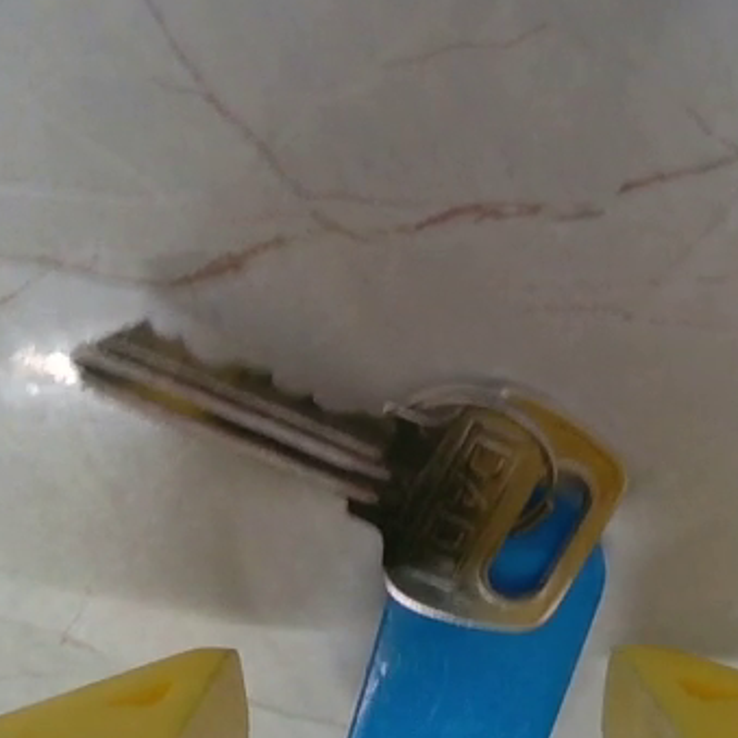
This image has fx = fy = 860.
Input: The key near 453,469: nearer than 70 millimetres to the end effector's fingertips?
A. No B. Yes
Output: B. Yes
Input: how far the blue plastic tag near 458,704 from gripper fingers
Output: 0.4 centimetres
